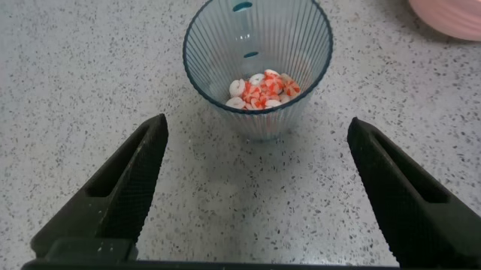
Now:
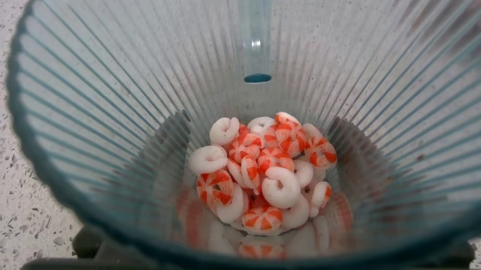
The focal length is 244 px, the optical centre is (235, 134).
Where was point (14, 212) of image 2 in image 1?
[123, 127]
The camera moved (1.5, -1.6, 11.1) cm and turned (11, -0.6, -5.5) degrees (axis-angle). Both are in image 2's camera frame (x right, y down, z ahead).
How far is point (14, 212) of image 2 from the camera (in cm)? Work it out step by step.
In image 1: (123, 127)
Lens distortion: small
Corrected for the turn = (123, 127) rotated by (-11, 0.6, 5.5) degrees = (124, 163)
Shift in x = 124 - 14 = 110 px
Pixels from centre = 124 - 235 = -111 px
Depth = (focal length × move right - pixels from centre × move ahead) / shift = (244 × 1.5 - (-111) × 11.1) / 110 = (366 - (-1232.1)) / 110 = 1598.1 / 110 = 14.5 cm
